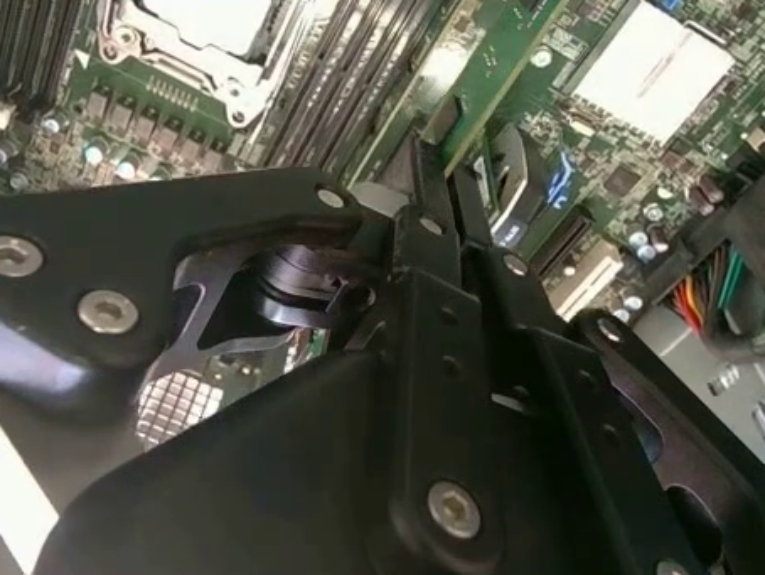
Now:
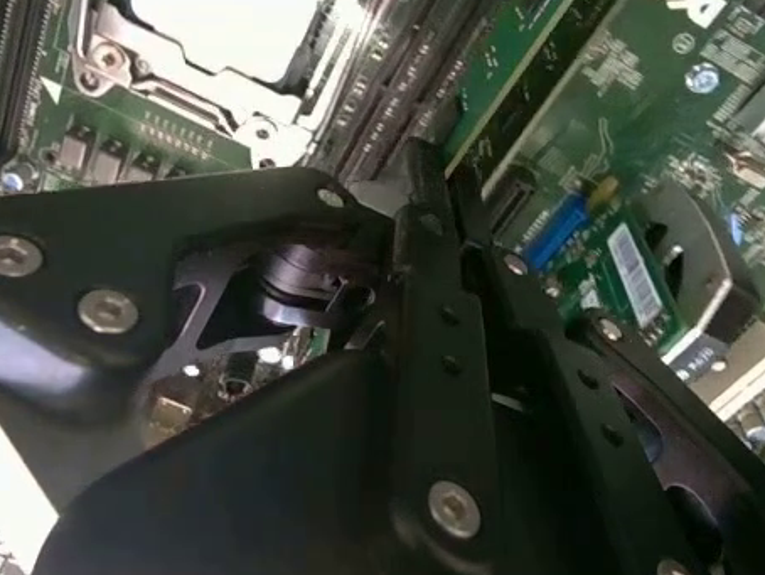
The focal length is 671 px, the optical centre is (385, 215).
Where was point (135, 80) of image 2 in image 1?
[144, 52]
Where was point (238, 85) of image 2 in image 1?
[217, 57]
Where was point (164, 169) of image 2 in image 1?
[162, 118]
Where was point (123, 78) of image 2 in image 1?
[135, 51]
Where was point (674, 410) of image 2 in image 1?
on the gripper
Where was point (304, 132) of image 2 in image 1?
[264, 91]
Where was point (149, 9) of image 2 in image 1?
[155, 3]
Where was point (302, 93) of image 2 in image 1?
[262, 63]
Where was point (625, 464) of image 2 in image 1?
on the gripper
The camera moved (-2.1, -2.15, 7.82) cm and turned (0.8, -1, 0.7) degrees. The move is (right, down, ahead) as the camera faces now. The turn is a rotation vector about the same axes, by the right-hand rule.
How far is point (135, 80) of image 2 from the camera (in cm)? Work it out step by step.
Match in image 1: (144, 52)
Lens distortion: small
With the camera's turn undone = (144, 52) rotated by (-0.8, 1, -0.7) degrees = (156, 66)
Shift in x = 156 - 135 = 21 px
Pixels from centre = 156 - 385 = -229 px
Depth = (focal length * move right - pixels from centre * move ahead) / shift = (671 * (-2.1) - (-229) * 7.82) / 21 = (-1409.1 - (-1790.78)) / 21 = 381.68 / 21 = 18.2 cm
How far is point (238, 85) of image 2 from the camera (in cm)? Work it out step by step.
Match in image 1: (217, 57)
Lens distortion: small
With the camera's turn undone = (217, 57) rotated by (-0.8, 1, -0.7) degrees = (228, 69)
Shift in y = 69 - 85 = -16 px
Pixels from centre = 69 - 215 = -146 px
Depth = (focal length * move down - pixels from centre * move ahead) / shift = (671 * (-2.15) - (-146) * 7.82) / (-16) = (-1442.65 - (-1141.72)) / (-16) = -300.93 / (-16) = 18.8 cm
